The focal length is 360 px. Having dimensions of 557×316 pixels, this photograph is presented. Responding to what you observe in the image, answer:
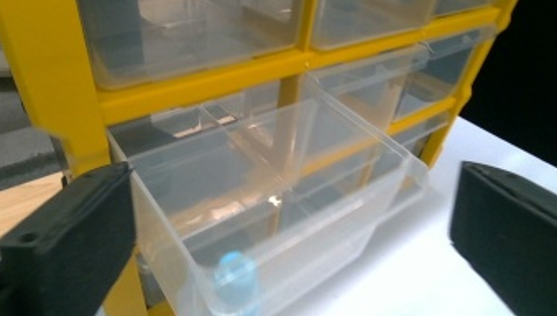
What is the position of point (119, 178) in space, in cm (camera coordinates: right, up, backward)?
(-3.7, -0.5, -8.1)

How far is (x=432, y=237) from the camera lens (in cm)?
39.9

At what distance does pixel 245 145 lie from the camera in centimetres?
19.0

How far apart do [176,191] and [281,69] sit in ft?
0.291

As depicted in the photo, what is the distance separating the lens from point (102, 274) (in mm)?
73

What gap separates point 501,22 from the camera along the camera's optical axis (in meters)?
0.345

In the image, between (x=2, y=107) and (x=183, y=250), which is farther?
(x=2, y=107)

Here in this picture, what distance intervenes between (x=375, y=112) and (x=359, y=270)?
0.157 m

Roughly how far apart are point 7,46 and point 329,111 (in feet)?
0.500

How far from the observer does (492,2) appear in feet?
1.100

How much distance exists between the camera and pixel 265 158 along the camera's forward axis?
20.5cm

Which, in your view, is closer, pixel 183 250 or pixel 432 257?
pixel 183 250

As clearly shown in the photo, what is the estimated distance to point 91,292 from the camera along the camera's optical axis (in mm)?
69

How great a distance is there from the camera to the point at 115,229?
0.258 ft

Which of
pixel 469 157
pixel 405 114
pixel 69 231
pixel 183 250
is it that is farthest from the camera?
pixel 469 157

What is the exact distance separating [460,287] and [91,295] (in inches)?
14.57

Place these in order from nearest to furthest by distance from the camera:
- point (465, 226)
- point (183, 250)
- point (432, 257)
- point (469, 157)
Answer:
1. point (465, 226)
2. point (183, 250)
3. point (432, 257)
4. point (469, 157)

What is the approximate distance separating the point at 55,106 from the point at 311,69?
141mm

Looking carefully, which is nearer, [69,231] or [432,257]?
[69,231]

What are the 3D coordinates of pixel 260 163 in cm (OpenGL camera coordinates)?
(-1.1, -0.3, -20.4)

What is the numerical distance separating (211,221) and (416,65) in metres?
0.188

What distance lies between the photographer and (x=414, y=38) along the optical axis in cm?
27.6

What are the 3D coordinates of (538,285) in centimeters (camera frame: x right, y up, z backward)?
(5.1, -2.5, -7.4)
